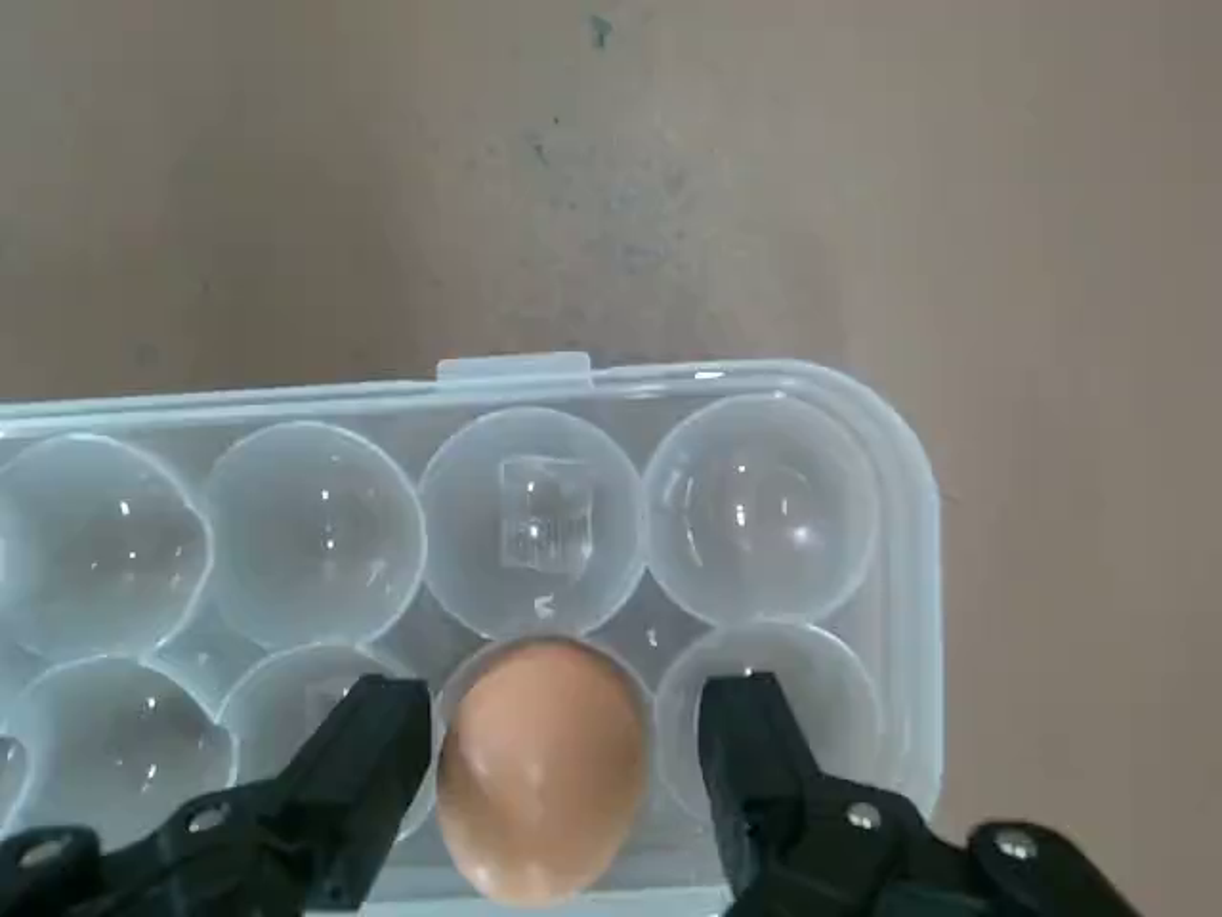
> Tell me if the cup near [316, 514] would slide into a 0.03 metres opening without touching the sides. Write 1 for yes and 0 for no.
0
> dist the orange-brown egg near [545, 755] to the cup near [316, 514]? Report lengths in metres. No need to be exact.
about 0.08 metres
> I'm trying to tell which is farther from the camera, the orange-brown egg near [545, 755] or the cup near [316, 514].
the cup
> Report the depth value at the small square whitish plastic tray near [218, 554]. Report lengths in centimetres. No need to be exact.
about 16 centimetres
